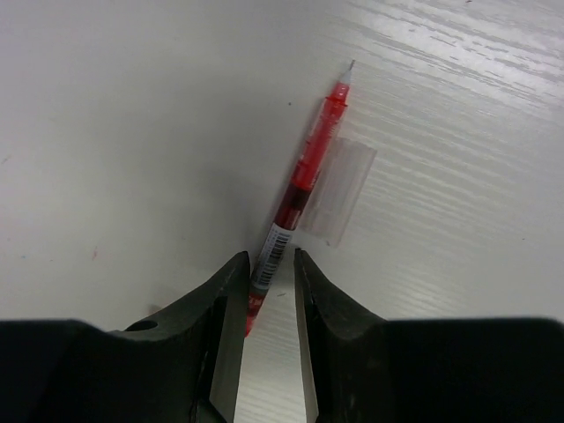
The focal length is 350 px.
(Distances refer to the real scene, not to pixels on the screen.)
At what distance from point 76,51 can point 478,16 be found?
148 mm

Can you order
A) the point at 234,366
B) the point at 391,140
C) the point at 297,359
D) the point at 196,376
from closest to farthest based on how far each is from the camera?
1. the point at 196,376
2. the point at 234,366
3. the point at 391,140
4. the point at 297,359

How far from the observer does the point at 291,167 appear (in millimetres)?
140

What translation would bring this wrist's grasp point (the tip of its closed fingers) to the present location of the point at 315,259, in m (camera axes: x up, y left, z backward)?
(0.000, -0.019, -0.002)

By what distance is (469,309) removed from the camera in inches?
5.94

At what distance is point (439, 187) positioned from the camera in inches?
5.35

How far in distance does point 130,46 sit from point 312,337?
127mm

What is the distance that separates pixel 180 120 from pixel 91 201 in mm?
57

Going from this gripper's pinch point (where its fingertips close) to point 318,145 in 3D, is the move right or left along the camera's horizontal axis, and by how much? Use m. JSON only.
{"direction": "right", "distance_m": 0.018}

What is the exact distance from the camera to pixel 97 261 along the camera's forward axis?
0.163 meters

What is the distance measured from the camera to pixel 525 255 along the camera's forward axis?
5.54 inches

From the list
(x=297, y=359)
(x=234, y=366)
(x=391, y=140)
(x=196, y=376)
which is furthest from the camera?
(x=297, y=359)

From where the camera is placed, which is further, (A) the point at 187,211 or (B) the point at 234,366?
(A) the point at 187,211

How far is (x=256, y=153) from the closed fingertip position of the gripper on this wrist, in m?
0.045

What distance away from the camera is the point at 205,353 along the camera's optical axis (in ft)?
0.241

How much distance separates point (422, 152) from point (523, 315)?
0.289ft

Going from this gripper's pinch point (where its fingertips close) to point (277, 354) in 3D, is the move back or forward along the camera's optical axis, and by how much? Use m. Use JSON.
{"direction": "forward", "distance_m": 0.020}

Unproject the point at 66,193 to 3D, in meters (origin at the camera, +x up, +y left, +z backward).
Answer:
(0.009, 0.097, -0.154)

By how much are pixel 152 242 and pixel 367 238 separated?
95 mm

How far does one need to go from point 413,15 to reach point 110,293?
17.5 cm

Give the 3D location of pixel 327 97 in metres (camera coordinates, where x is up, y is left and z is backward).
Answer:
(0.043, -0.016, -0.129)

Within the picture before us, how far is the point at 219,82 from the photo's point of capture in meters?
0.132

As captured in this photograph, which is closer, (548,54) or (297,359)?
(548,54)

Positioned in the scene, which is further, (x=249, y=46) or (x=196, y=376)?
(x=249, y=46)

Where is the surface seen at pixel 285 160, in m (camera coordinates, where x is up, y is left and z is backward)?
(0.021, -0.001, -0.139)

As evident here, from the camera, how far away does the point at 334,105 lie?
12.8 centimetres

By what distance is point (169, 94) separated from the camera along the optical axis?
13.6cm
